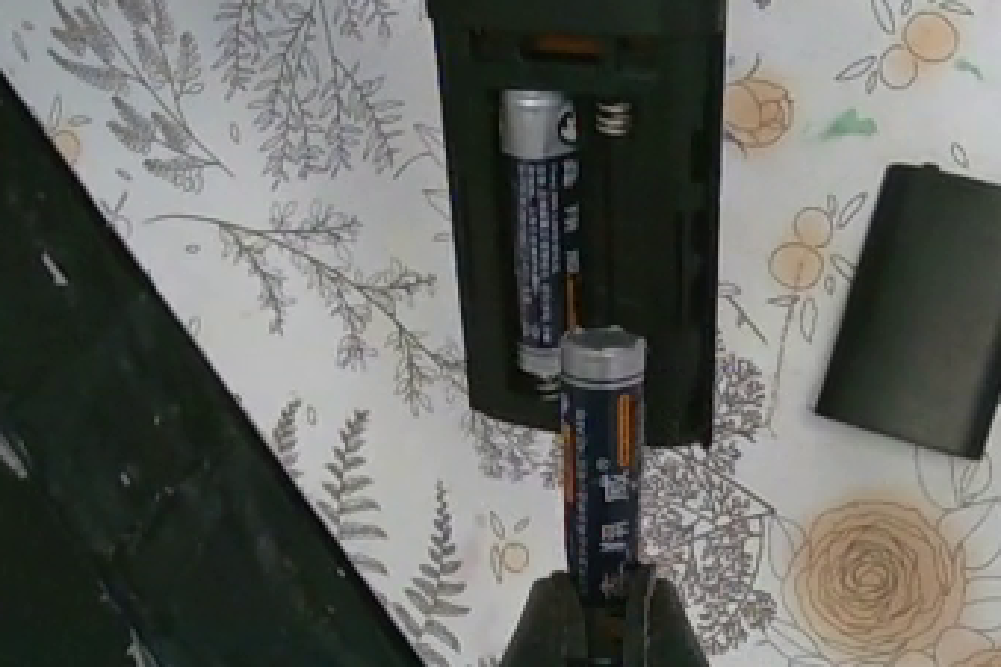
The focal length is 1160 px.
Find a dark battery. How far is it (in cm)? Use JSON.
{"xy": [535, 116], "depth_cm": 15.1}
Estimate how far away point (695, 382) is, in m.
0.167
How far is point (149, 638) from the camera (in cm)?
32.8
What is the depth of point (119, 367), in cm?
32.8
